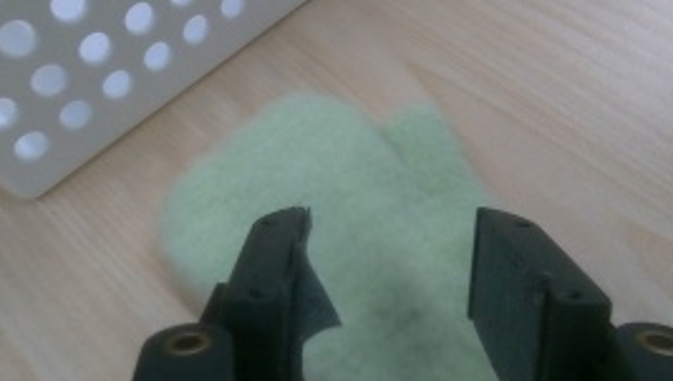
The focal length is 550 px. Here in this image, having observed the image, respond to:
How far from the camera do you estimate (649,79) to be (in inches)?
7.15

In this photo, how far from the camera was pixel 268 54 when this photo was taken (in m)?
0.20

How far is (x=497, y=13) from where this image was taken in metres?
0.20

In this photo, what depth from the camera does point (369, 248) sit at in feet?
0.48

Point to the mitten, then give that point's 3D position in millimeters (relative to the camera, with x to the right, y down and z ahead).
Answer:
[374,177], at (11, -3, 160)

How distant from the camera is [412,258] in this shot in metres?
0.14

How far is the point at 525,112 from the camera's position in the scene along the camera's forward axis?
7.02 inches

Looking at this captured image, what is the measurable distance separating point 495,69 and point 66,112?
13.5cm

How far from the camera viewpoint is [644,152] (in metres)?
0.17

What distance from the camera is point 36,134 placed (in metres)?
0.15

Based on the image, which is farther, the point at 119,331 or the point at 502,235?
the point at 119,331

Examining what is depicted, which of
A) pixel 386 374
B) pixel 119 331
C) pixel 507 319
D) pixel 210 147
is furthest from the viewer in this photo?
pixel 210 147

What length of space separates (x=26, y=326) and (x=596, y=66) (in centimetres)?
19.5

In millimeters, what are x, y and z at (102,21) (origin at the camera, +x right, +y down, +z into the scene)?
(-61, -44, 145)

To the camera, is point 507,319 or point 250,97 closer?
point 507,319

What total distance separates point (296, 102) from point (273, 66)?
0.84 inches

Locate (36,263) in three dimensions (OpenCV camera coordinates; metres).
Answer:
(-0.090, 0.022, 0.163)

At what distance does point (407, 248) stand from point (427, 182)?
25 millimetres
